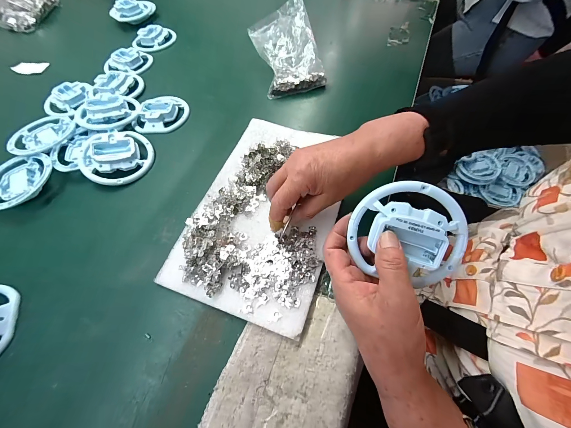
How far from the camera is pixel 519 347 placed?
0.694 ft

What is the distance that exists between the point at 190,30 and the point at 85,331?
0.78 meters

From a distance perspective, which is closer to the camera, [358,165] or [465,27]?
[358,165]

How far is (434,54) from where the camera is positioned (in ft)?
3.29

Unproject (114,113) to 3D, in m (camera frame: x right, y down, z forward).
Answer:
(-0.305, -0.179, 0.449)

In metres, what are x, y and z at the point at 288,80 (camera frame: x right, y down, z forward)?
(0.007, -0.267, 0.502)

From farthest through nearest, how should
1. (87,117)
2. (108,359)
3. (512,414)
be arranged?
(87,117) → (108,359) → (512,414)

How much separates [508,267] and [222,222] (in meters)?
0.33

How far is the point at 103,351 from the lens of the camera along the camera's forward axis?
0.28m

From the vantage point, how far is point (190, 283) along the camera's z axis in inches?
11.92

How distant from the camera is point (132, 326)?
0.29m

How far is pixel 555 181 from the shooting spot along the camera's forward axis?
25.0 centimetres

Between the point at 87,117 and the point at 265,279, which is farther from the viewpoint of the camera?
the point at 87,117

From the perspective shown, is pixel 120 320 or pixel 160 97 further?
pixel 160 97

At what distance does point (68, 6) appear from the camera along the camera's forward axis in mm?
807

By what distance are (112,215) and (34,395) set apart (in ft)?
0.71

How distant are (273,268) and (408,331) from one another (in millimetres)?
153

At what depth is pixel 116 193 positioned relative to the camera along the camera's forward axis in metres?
0.39

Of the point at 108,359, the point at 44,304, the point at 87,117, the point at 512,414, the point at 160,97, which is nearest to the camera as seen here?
the point at 512,414

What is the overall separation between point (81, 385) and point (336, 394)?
268 mm

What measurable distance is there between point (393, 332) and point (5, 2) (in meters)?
1.23

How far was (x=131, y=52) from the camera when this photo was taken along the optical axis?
583 mm

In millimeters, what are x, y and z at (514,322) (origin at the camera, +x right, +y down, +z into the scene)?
(203, 97, 224)
